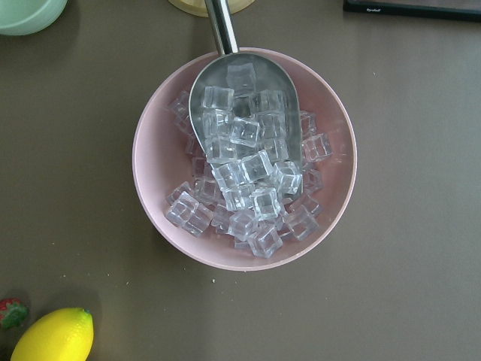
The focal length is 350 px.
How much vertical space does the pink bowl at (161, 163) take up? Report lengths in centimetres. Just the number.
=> 9.5
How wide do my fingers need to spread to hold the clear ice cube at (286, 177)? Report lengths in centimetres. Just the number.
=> 2.8
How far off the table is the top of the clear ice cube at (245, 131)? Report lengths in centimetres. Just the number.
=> 9.5
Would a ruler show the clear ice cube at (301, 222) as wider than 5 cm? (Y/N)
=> N
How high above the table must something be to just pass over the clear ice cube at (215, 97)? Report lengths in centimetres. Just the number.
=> 9.3
